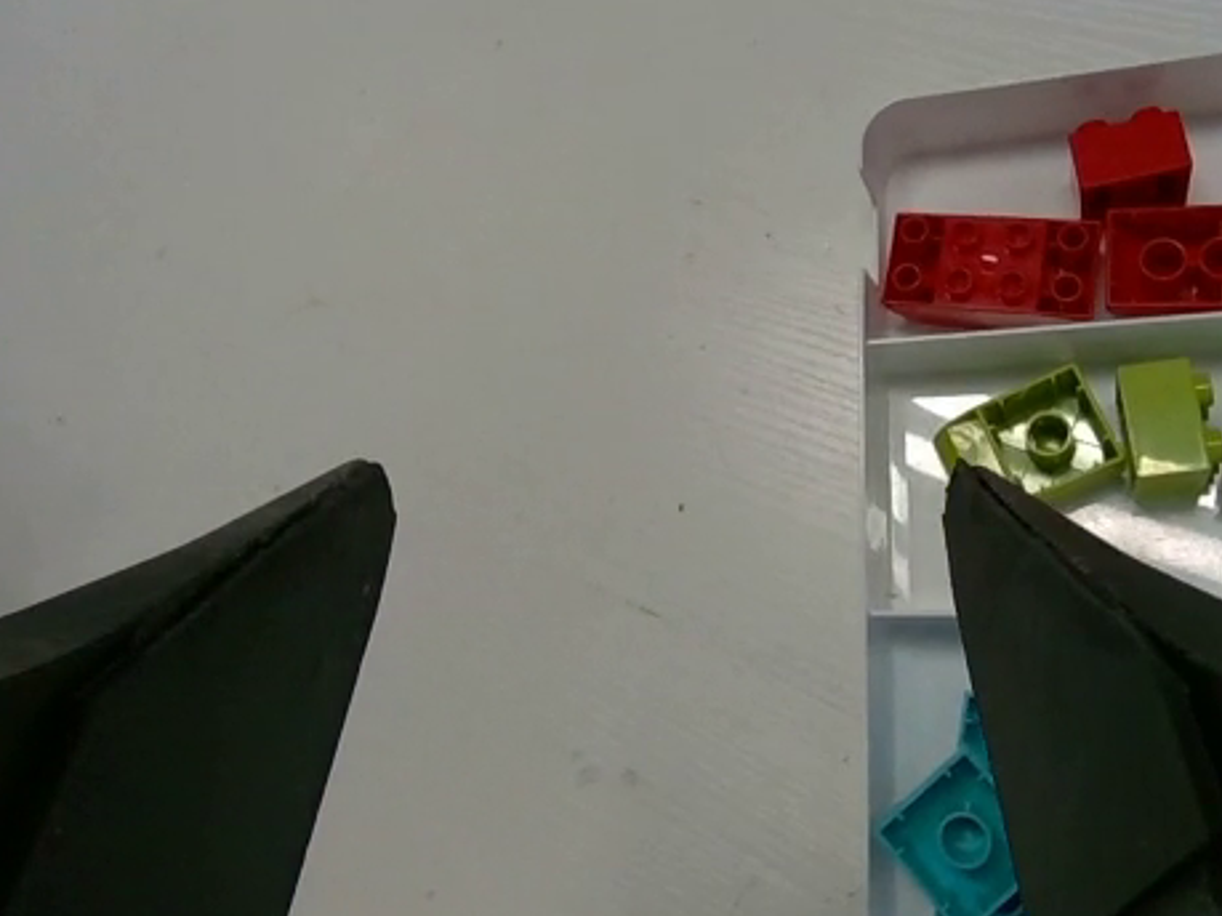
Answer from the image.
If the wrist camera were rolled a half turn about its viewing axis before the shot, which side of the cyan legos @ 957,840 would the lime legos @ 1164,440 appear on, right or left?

Left

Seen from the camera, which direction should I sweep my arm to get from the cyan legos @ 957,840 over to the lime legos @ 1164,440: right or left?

Right

